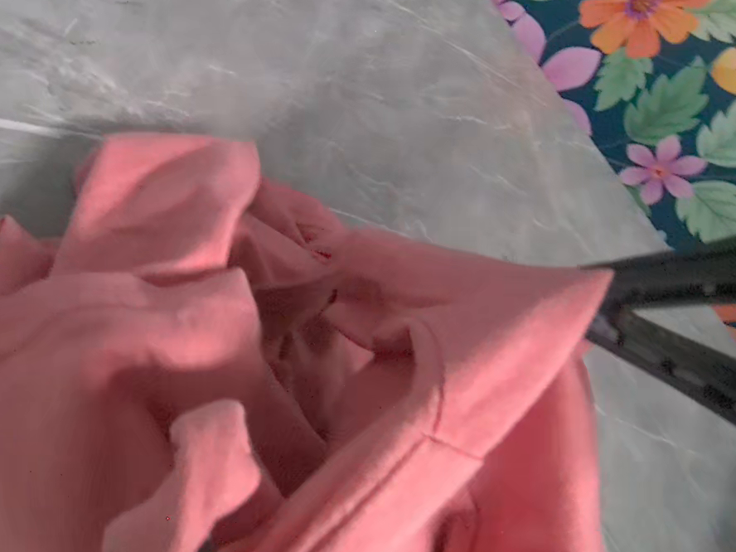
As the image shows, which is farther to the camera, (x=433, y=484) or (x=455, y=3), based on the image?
(x=455, y=3)

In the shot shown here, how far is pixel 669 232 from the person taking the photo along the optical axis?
2.142ft

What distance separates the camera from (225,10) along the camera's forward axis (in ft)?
1.134

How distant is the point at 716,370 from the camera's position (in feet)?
0.694

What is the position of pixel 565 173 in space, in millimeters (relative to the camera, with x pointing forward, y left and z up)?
(533, -150, 81)

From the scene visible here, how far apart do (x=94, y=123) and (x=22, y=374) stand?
165 millimetres

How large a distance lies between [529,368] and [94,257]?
142mm

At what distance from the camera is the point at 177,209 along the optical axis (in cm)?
21.0

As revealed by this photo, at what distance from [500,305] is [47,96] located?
0.226 m

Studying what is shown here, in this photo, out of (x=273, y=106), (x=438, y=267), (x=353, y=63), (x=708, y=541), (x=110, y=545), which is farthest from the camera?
(x=708, y=541)

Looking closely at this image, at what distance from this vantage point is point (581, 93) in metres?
0.631

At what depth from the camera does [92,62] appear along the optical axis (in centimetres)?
27.0

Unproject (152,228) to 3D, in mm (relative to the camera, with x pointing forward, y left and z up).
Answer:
(201, 82, 17)

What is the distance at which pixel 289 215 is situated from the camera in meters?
0.301

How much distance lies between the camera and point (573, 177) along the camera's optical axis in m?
0.537

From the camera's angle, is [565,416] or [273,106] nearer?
[565,416]

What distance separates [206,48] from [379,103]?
0.135 m

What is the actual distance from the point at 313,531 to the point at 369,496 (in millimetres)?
14

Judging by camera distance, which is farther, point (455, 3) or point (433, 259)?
point (455, 3)

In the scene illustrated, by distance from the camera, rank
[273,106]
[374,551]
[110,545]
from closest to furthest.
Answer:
1. [110,545]
2. [374,551]
3. [273,106]

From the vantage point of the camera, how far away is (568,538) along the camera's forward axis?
0.671 ft

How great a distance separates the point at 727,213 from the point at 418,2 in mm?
335

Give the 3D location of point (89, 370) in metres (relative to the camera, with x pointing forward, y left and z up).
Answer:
(0.135, 0.073, -0.024)
